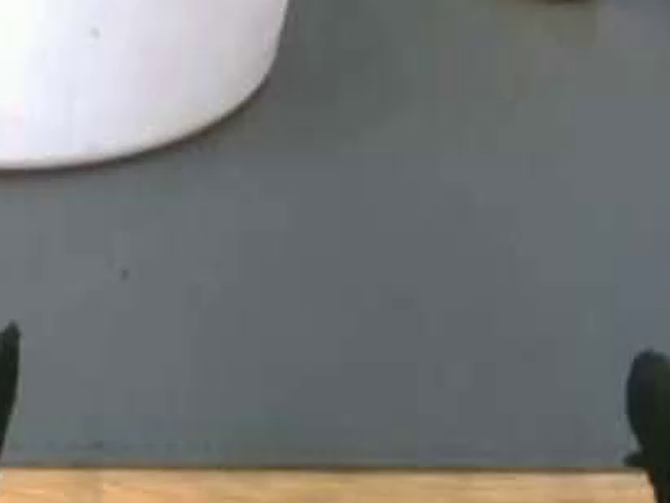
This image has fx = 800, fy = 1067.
> Is the surface at column 575, row 310 farther from the camera than the surface at column 543, row 492, or is it the other way around?
The surface at column 575, row 310
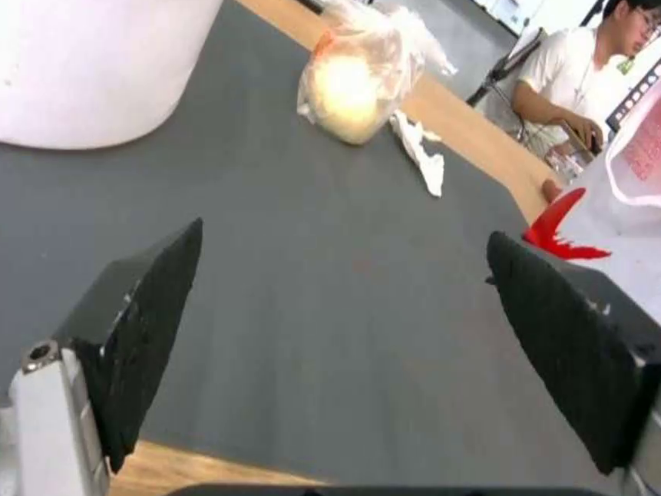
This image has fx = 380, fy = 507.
> Is the mat at column 315, row 333 farther from the camera than the surface at column 655, row 409, or is it the other way around?
The mat at column 315, row 333
